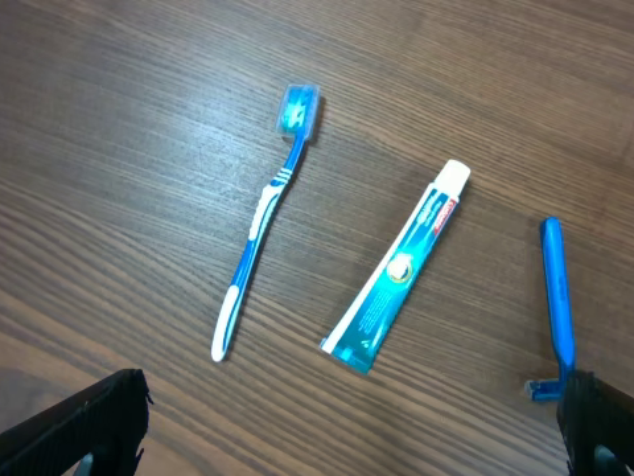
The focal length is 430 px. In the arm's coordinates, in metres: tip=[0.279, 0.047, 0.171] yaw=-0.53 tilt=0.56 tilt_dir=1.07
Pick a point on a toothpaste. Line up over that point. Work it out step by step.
Toothpaste: at (353, 341)
Going straight down, the gripper lands at: (359, 322)
Error right in the picture ≈ -0.003 m
Error up in the picture ≈ -0.012 m
Picture right, in the arm's axes = (cos(yaw), sin(yaw)) = (cos(-0.53), sin(-0.53)) = (0.863, -0.506)
Picture up, in the arm's axes = (-sin(yaw), cos(yaw)) = (0.506, 0.863)
Move = error right × picture right + error up × picture up = -0.003 × (0.863, -0.506) + (-0.012) × (0.506, 0.863) = (-0.009, -0.009) m
Target = tip + move = (0.279, 0.047) + (-0.009, -0.009) = (0.270, 0.038) m
Length of the move = √((-0.009)² + (-0.009)²) = 0.013 m
Already lined up (within 0.02 m)? 0.013 < 0.02, so yes
